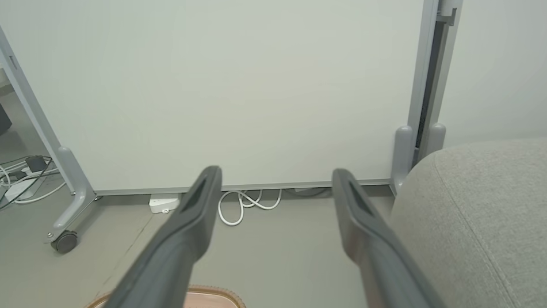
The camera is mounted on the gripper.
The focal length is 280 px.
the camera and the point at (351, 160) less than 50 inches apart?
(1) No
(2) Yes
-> (2)
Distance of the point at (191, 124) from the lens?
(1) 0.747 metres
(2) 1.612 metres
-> (1)
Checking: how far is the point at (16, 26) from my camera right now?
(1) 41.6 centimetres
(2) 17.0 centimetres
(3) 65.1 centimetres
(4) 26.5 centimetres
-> (3)
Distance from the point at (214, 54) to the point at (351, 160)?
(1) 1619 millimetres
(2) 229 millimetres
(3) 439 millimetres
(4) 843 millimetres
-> (3)
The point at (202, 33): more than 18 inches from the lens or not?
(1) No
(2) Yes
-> (2)
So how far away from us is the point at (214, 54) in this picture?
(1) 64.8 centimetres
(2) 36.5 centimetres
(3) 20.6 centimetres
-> (1)
